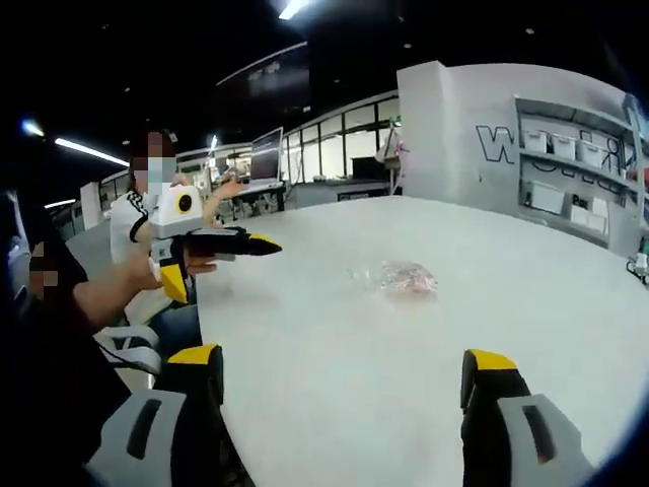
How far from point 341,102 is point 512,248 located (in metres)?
4.60

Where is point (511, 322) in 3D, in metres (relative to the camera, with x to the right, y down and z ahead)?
(0.222, 0.088, 0.193)

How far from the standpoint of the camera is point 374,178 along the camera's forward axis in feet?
11.10

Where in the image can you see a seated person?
(138,218)

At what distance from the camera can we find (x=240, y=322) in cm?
24.2

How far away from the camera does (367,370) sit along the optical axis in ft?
0.56

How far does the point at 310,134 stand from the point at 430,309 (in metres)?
5.78

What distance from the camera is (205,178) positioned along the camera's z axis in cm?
480.5

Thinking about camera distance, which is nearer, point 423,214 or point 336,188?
point 423,214

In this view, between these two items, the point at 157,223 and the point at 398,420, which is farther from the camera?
the point at 157,223

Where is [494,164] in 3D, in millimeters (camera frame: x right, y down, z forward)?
(1765, -989, 1761)

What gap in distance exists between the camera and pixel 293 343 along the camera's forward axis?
0.21 m

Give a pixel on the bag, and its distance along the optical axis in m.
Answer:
(406, 276), 0.302 m

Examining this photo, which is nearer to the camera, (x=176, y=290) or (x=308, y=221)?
(x=176, y=290)

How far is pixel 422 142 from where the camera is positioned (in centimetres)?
241.0

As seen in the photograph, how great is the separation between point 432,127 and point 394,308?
2.83 meters

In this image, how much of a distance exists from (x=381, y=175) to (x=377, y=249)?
126.10 inches

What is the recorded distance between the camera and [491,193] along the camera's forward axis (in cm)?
190.1

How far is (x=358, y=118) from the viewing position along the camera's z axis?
12.584 feet
